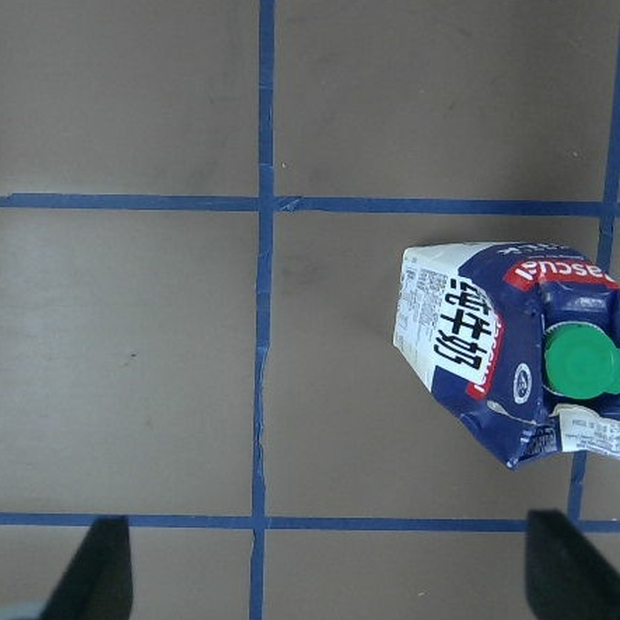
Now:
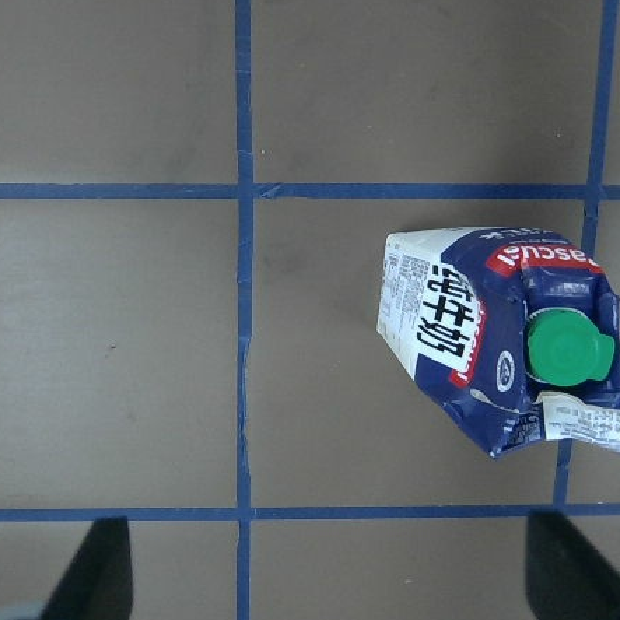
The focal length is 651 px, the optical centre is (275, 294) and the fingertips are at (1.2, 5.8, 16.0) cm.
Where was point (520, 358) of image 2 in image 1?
[537, 371]
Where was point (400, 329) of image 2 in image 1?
[417, 342]
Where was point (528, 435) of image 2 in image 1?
[544, 447]
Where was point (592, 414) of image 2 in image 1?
[608, 427]
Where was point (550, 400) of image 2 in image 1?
[567, 413]
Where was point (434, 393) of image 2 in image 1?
[451, 405]
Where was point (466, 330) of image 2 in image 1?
[483, 343]
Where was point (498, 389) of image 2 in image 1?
[515, 401]
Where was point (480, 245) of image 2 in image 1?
[498, 260]
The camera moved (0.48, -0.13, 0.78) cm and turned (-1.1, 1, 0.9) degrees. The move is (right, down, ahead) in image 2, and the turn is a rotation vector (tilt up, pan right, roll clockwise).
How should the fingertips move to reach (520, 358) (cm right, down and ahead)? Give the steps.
Match in image 1: (537, 371)
Lens distortion: small
With the camera's turn undone = (537, 371) rotated by (1.1, -1, -0.9) degrees = (524, 354)
Disparity in x = 524 - 520 = 4 px, too small to triangulate
Depth ≈ 26.4 cm
Right of the camera = (x - centre x) * depth / focal length = (520 - 275) * 26.4 / 651 = 9.9 cm
Down from the camera = (y - centre y) * depth / focal length = (358 - 294) * 26.4 / 651 = 2.6 cm
Offset = (right, down, depth) - fingertips = (9.9, 2.6, 26.4) - (1.2, 5.8, 16.0) = (8.7, -3.2, 10.4) cm
Between the fingers? no
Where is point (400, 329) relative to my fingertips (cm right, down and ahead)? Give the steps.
Match in image 1: (417, 342)
Lens distortion: small
With the camera's turn undone = (417, 342) rotated by (1.1, -1, -0.9) degrees = (406, 327)
Disparity in x = 406 - 400 = 6 px, too small to triangulate
Depth ≈ 38.4 cm
Right of the camera = (x - centre x) * depth / focal length = (400 - 275) * 38.4 / 651 = 7.4 cm
Down from the camera = (y - centre y) * depth / focal length = (329 - 294) * 38.4 / 651 = 2.1 cm
Offset = (right, down, depth) - fingertips = (7.4, 2.1, 38.4) - (1.2, 5.8, 16.0) = (6.2, -3.7, 22.4) cm
Between the fingers? no
